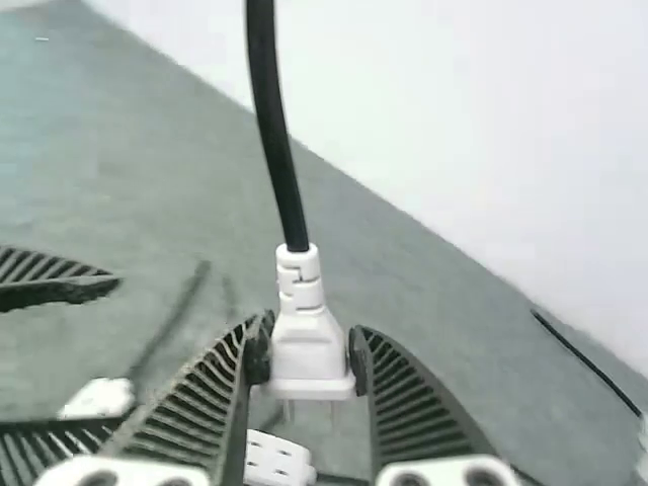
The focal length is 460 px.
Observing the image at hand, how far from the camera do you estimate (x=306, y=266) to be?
10.9 centimetres

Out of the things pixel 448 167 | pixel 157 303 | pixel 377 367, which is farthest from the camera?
pixel 448 167

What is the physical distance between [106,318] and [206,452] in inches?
12.19

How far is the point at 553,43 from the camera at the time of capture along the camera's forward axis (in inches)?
12.29

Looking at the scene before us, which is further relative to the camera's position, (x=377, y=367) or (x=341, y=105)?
(x=341, y=105)

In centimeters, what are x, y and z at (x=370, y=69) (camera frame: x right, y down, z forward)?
(3.3, -15.6, 41.0)

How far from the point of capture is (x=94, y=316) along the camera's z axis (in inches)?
13.61

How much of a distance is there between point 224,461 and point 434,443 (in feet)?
0.12

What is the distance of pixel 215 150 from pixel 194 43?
0.14 meters

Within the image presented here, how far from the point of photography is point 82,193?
0.41m

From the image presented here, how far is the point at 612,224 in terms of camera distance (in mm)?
371

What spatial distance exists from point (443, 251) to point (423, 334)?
9.7 cm

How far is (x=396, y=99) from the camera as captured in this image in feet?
1.36

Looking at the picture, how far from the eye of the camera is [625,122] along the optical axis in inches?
12.53

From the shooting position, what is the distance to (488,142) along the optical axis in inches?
15.25

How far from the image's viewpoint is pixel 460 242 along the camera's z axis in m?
0.47

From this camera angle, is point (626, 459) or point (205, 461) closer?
point (205, 461)

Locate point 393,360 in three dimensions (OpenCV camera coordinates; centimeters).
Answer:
(1.4, 2.8, 10.7)

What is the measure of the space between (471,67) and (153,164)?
30.3 centimetres

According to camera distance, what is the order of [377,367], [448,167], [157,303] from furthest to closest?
[448,167] > [157,303] > [377,367]

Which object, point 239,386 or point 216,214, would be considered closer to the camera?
point 239,386

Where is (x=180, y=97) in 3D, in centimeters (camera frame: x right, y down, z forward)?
(-17.1, -16.4, 51.6)

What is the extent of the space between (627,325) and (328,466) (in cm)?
30.4
